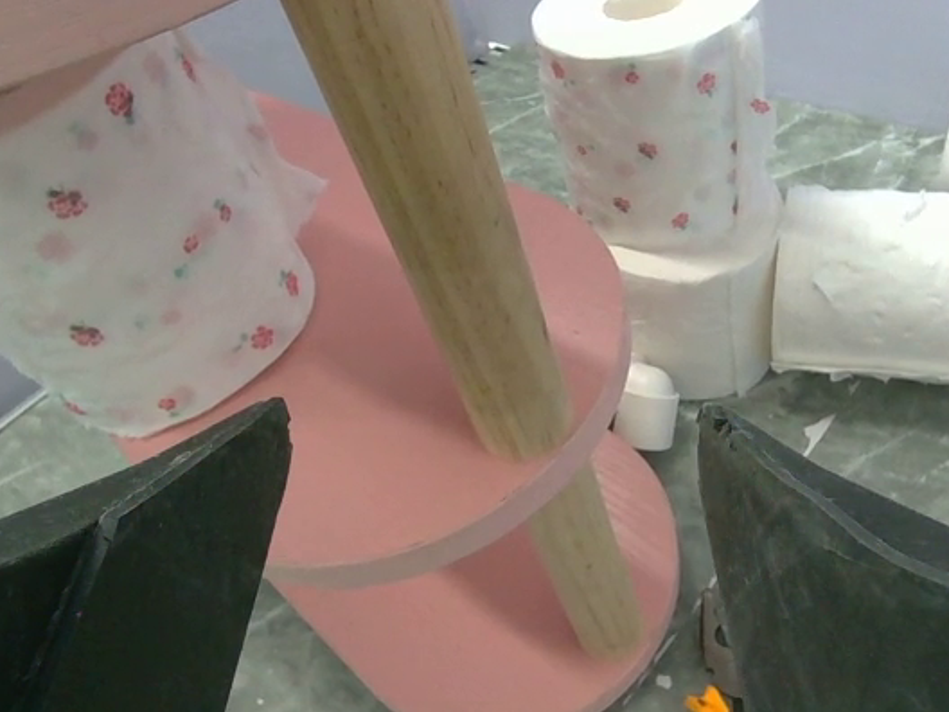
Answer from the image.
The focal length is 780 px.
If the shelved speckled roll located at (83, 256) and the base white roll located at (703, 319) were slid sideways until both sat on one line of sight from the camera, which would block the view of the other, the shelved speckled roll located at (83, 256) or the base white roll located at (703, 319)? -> The shelved speckled roll
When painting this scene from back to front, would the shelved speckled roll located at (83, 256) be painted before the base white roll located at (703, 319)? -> No
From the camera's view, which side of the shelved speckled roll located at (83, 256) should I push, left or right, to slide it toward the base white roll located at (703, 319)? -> Left
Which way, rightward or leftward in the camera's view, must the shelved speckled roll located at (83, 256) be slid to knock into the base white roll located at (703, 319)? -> Rightward
